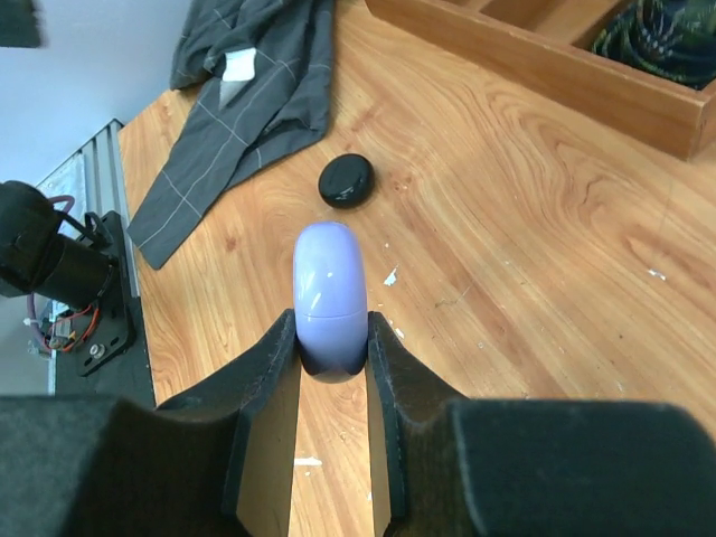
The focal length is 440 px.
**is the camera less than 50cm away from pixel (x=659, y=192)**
yes

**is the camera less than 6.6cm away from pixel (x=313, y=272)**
no

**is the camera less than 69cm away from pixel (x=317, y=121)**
yes

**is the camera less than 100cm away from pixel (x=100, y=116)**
yes

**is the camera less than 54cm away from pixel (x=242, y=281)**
yes

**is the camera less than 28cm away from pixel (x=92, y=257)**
no

